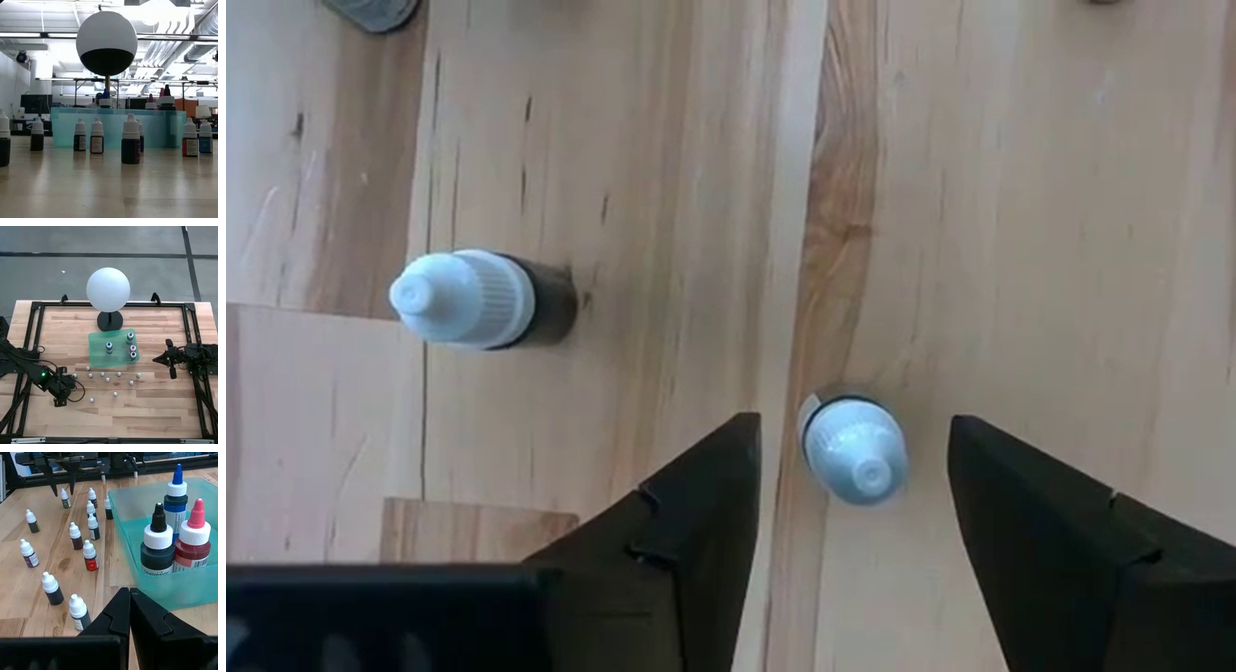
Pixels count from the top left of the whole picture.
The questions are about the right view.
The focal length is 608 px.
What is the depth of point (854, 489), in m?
0.098
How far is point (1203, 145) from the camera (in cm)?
14.4
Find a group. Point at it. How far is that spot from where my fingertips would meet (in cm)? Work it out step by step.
Where the fingertips would meet: pixel (866, 447), depth ≈ 11.0 cm
Group: pixel (852, 449), depth ≈ 9.8 cm
Forward = object depth - fingertip depth = 9.8 - 11.0 = -1.2 cm
Right of the fingertips ≈ -0.4 cm
Down from the fingertips ≈ -0.2 cm
Straight-line distance = √(forward² + right² + down²) = √((-1.2)² + (-0.4)² + (-0.2)²) = 1.3 cm
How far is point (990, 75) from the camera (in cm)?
14.1
